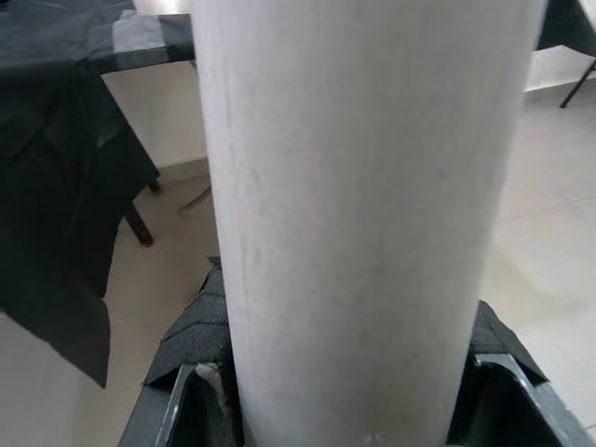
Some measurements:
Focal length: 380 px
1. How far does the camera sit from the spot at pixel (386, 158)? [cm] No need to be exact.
5
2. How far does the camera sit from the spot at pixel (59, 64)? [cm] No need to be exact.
42
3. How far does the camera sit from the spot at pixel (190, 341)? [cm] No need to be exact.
6
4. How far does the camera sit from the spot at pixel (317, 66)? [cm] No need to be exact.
5
